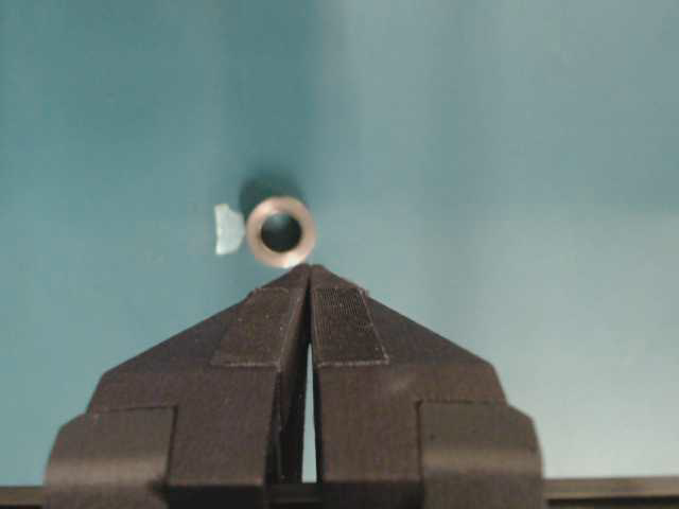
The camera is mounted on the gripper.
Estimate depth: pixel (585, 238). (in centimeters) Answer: 25.0 cm
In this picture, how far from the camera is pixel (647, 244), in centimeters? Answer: 25.4 cm
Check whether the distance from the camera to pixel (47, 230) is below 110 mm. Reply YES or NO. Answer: NO
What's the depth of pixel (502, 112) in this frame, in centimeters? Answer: 24.0 cm
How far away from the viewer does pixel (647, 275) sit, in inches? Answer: 10.1 in
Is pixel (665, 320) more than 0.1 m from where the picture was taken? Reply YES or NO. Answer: YES
